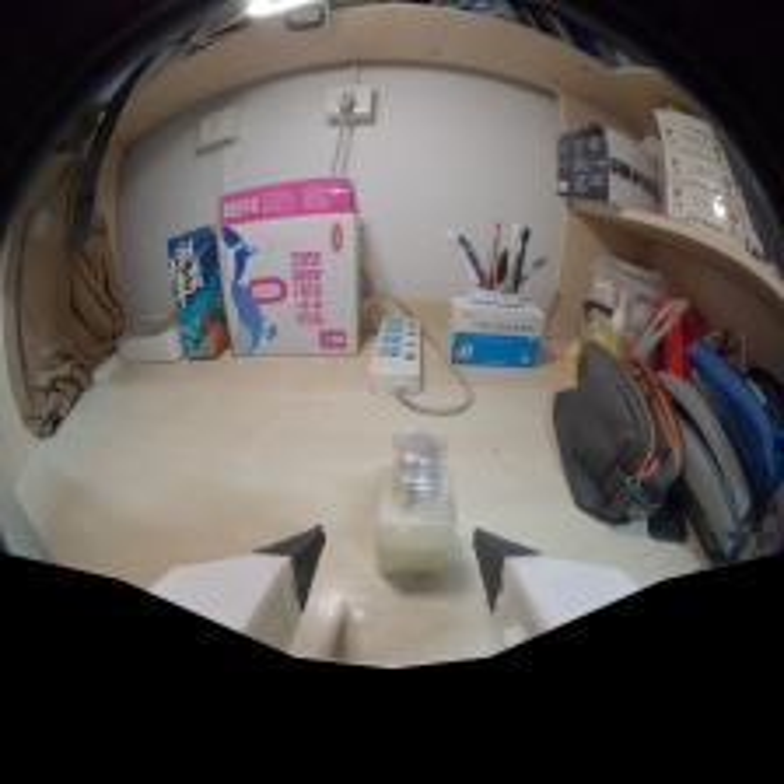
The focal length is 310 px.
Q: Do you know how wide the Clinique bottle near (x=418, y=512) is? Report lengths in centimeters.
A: 4.3 centimeters
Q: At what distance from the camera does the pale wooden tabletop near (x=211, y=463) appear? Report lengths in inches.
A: 11.0 inches
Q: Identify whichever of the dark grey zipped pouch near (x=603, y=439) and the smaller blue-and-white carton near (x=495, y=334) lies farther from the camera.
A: The smaller blue-and-white carton
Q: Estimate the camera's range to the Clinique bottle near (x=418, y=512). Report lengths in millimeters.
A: 165 millimeters
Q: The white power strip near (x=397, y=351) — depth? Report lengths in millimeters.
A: 430 millimeters
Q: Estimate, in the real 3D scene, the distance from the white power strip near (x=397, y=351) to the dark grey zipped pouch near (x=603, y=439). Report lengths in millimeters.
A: 292 millimeters
